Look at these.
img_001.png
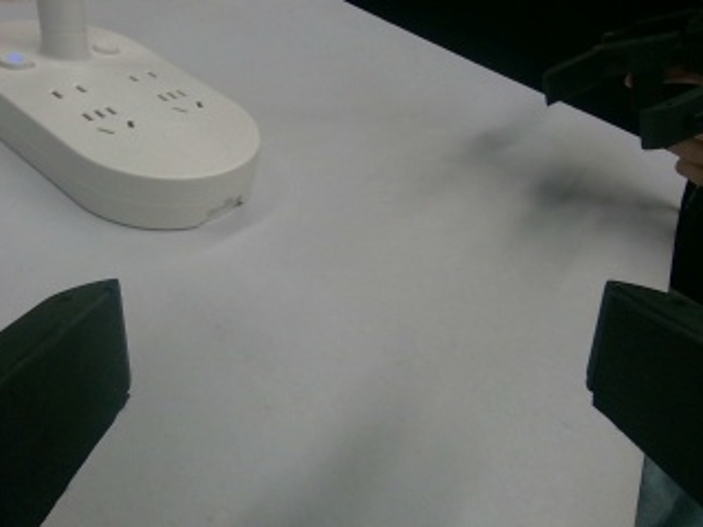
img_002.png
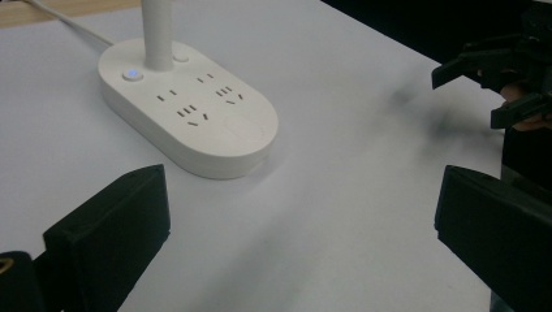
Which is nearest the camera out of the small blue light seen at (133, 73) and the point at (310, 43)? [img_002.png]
the small blue light seen at (133, 73)
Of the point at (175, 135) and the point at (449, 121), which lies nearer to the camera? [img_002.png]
the point at (175, 135)
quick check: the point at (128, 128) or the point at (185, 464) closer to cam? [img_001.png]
the point at (185, 464)
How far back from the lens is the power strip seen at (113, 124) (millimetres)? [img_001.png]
217 millimetres
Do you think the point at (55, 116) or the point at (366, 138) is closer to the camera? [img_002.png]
the point at (55, 116)
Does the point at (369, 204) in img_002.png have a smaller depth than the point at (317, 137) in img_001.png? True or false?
true
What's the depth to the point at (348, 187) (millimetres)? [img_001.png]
297 millimetres
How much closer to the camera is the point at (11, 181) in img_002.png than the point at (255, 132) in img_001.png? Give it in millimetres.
61 millimetres
